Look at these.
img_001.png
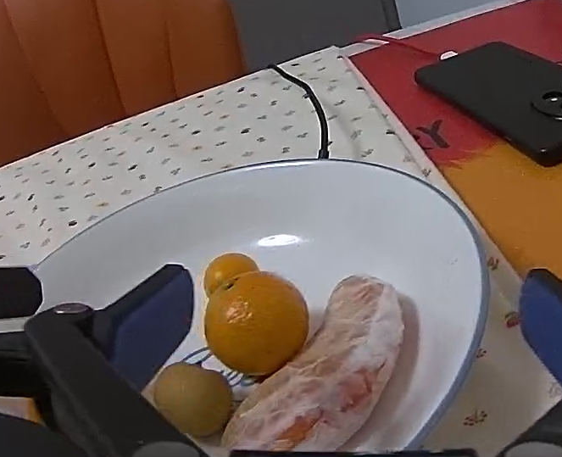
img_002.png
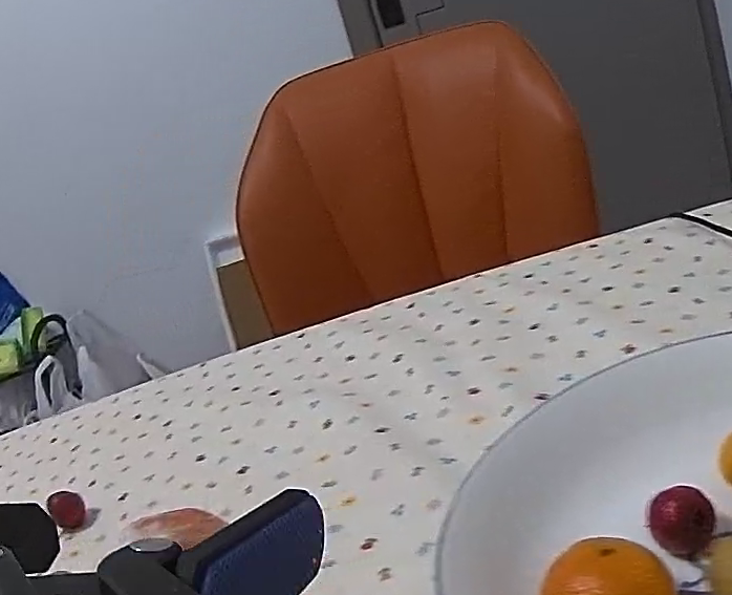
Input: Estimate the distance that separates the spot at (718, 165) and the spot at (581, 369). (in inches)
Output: 67.7
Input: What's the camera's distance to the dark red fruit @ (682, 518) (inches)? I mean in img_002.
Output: 9.5
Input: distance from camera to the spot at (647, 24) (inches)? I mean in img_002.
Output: 69.5
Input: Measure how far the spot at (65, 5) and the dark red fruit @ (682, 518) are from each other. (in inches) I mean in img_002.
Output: 79.7
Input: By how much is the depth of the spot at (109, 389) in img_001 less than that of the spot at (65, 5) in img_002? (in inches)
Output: 69.7
